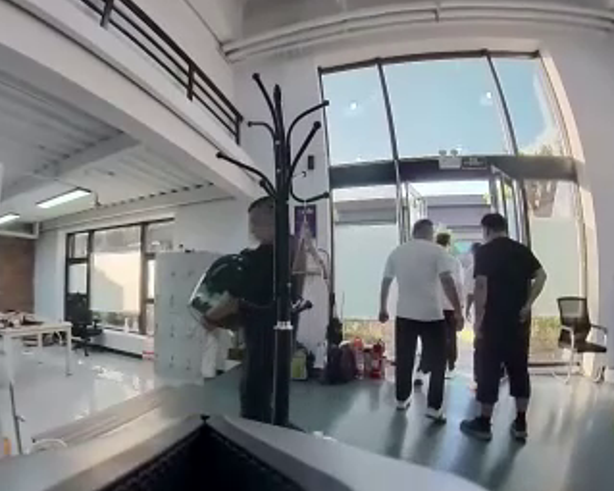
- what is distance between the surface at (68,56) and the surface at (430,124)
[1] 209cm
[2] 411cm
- 2
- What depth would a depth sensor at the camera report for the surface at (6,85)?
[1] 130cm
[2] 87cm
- 1
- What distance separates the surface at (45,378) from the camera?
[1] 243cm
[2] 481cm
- 1
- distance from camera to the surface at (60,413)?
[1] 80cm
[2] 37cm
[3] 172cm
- 3
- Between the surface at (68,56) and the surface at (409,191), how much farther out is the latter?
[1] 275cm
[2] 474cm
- 1
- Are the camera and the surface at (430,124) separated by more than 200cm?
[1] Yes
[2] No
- 1
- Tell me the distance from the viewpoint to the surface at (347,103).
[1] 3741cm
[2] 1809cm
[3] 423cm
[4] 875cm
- 3
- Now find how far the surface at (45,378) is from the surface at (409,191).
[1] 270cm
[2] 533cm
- 2
